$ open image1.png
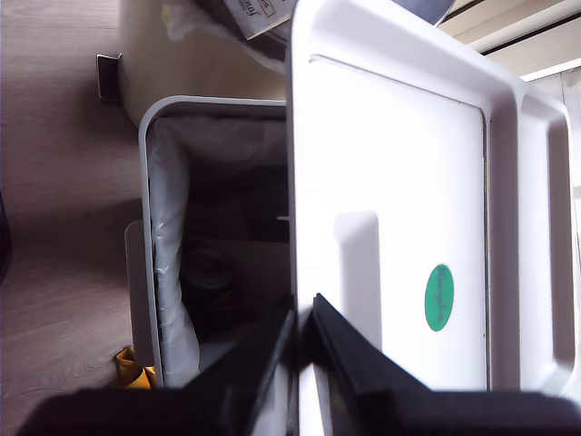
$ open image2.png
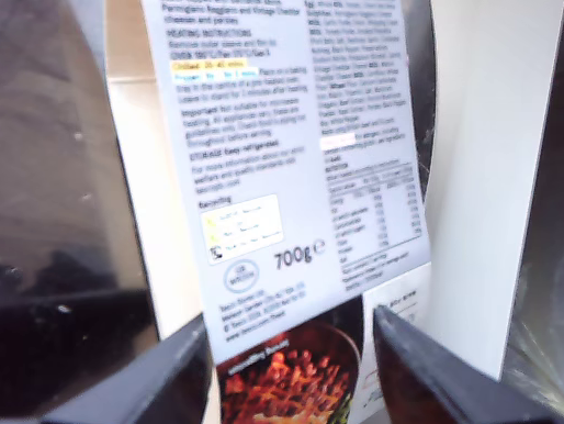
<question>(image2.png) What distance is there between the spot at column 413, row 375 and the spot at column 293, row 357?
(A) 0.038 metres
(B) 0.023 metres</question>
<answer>(A)</answer>
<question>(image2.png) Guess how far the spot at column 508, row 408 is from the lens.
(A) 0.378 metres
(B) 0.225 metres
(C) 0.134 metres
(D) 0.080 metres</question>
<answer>(D)</answer>
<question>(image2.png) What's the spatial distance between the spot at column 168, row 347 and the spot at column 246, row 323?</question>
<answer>0.021 metres</answer>
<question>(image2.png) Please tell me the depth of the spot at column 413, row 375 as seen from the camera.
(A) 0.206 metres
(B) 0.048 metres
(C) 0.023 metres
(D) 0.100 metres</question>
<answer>(D)</answer>
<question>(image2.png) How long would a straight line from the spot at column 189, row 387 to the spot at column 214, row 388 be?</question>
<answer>0.012 metres</answer>
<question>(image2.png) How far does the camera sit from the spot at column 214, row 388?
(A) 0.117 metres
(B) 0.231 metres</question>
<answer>(A)</answer>
